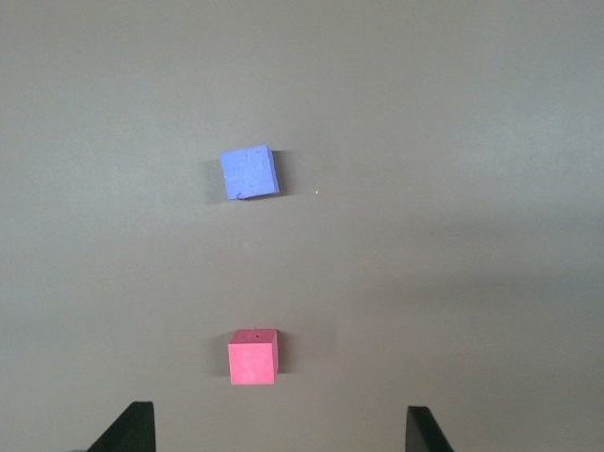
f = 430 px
To close the horizontal gap between the red-pink cube seen at 252,346 and the gripper by moving only the gripper, should it be shifted right or left?
Options: right | left
left
Which way, right or left, should a helper shove the red-pink cube seen at 252,346, as seen by the camera, so the gap between it and the gripper grows?
Options: left | right
left
